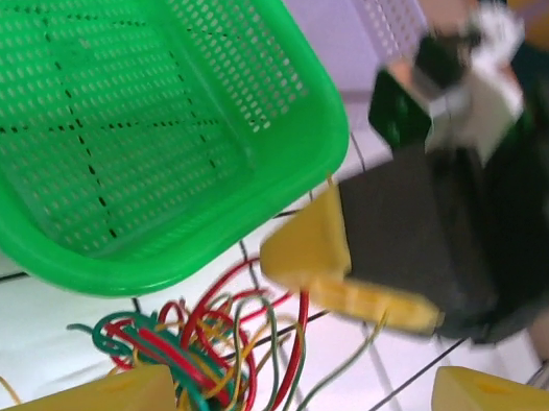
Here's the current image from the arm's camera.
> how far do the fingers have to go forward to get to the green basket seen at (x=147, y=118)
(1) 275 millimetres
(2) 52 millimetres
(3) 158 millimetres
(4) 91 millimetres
(1)
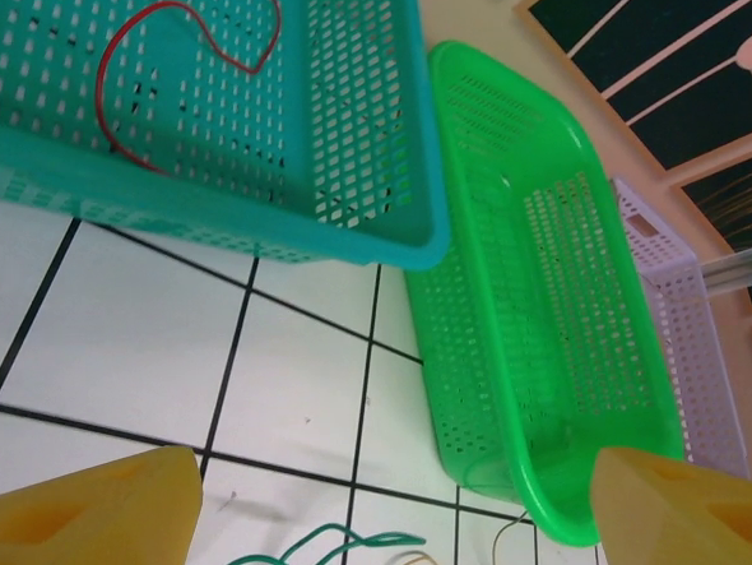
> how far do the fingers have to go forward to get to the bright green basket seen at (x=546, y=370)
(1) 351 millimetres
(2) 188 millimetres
(1)
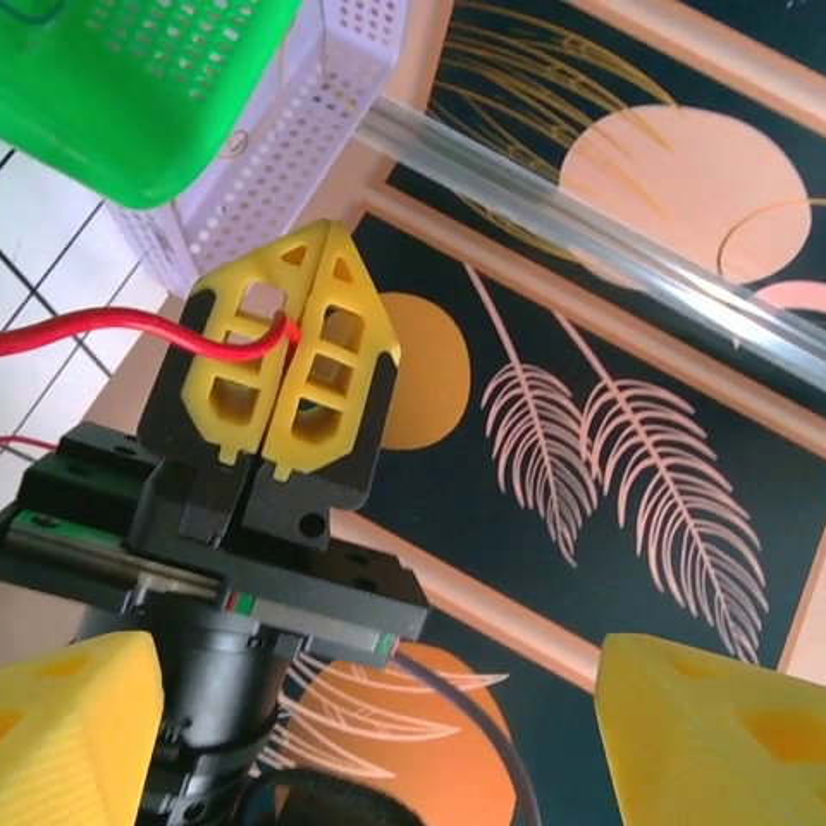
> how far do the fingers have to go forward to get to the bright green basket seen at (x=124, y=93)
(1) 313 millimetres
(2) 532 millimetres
(1)
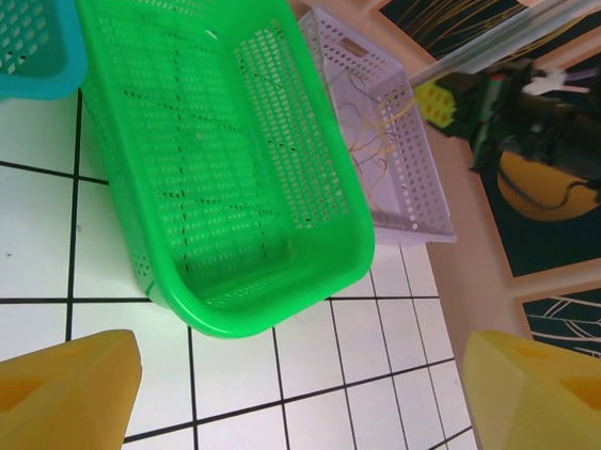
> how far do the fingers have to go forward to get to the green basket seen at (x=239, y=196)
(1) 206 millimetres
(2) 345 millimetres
(2)
